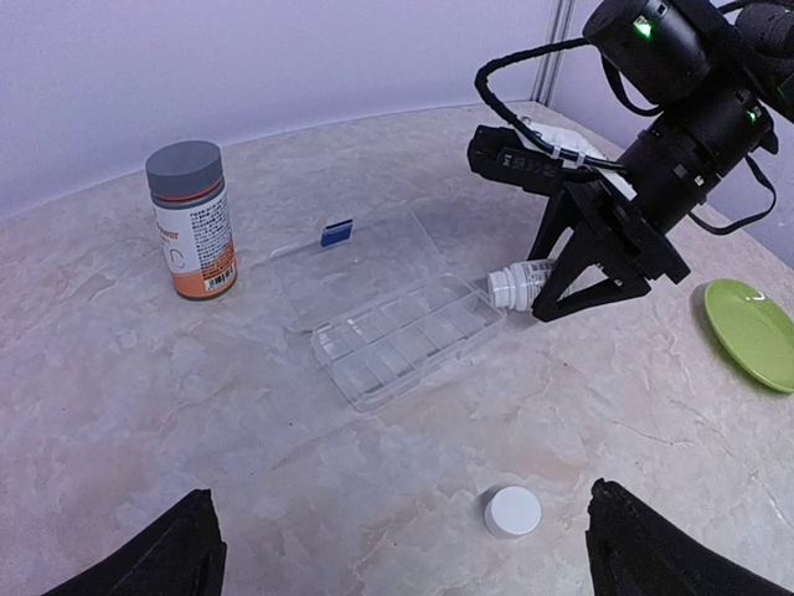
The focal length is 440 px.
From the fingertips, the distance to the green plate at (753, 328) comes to 17.5 inches.
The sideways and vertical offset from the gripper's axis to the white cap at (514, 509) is 2.4 inches to the right and 4.2 inches down.
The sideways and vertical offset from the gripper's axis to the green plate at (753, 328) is 14.4 inches to the right and 3.7 inches down.
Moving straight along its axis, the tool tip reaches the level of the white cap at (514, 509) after 3.0 inches.
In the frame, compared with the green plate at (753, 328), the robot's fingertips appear lower.
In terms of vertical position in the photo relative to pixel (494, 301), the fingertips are further down.
